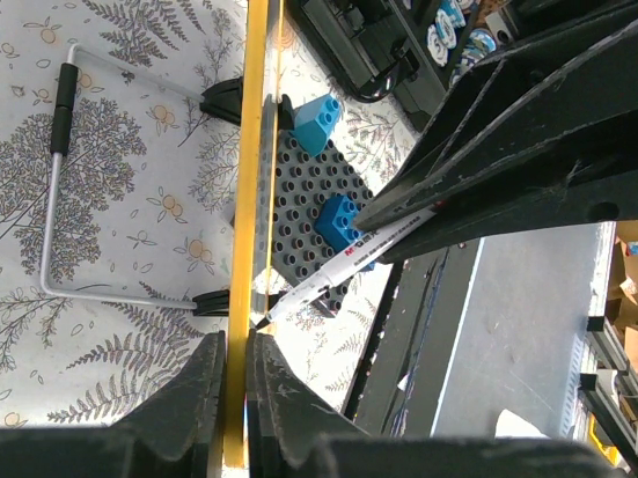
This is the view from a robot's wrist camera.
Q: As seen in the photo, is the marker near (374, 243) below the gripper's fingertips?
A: No.
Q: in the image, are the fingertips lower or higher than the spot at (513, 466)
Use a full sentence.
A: In the image, the fingertips appear higher than the spot at (513, 466).
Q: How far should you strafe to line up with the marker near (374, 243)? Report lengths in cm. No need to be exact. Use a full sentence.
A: The horizontal offset in the image from the tool tip to the marker near (374, 243) is 5 centimetres to the right.
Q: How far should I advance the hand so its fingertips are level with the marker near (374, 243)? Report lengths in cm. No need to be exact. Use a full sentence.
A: The marker near (374, 243) lies ahead of the gripper tips, along the gripper axis, by 5 centimetres.
